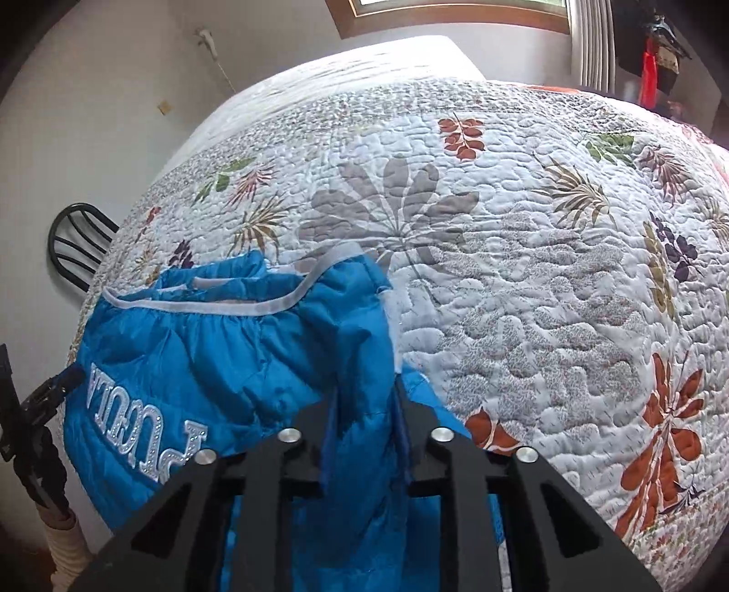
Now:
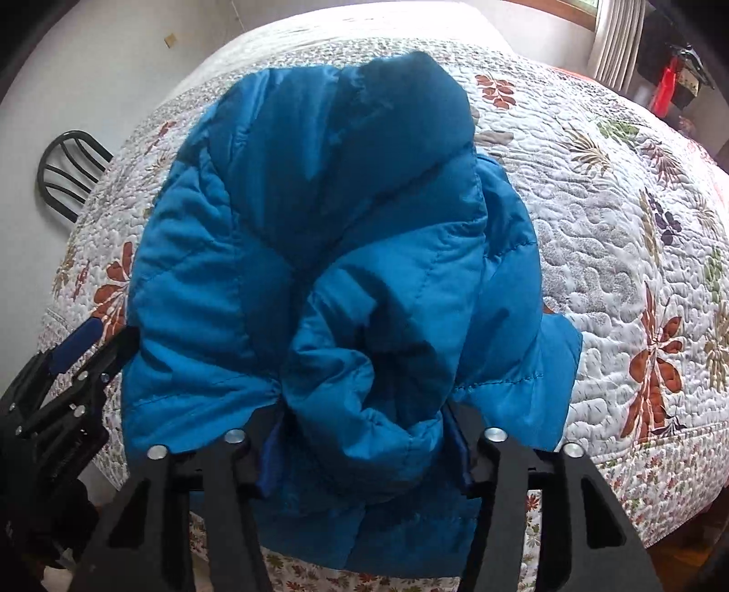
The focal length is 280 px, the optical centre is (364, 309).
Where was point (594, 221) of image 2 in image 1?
[583, 296]
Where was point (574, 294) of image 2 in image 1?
[549, 410]
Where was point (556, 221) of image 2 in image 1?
[530, 311]
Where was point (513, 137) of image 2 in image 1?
[478, 198]
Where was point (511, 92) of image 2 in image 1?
[479, 133]
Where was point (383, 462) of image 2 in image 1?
moved
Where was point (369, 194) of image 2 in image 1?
moved
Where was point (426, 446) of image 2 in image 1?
moved
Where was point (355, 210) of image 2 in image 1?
moved
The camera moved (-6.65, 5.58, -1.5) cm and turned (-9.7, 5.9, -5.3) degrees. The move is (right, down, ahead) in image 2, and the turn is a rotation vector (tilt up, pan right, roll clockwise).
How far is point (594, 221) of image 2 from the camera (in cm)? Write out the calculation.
In image 1: (583, 296)
Lens distortion: too large to triangulate
Depth ≈ 17.4 cm
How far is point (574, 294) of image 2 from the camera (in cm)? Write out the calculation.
In image 1: (549, 410)
Lens distortion: too large to triangulate
Depth ≈ 16.2 cm
